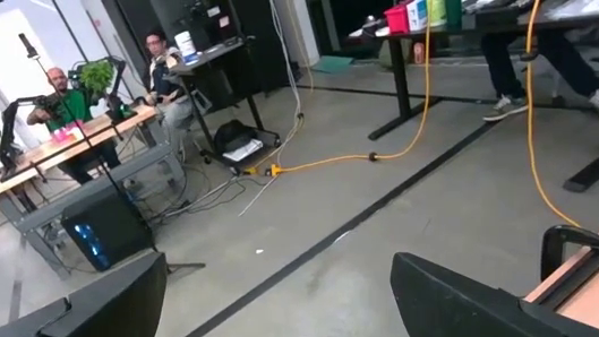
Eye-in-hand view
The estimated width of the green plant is 0.20 m.
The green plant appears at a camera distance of 2.42 m.
